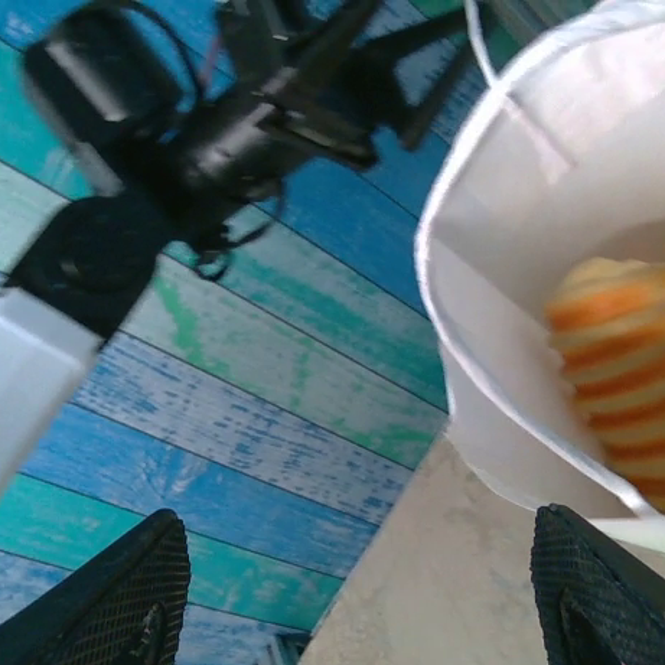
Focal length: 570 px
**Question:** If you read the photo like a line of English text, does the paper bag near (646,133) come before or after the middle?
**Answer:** after

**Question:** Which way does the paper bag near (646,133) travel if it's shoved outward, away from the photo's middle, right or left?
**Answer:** right

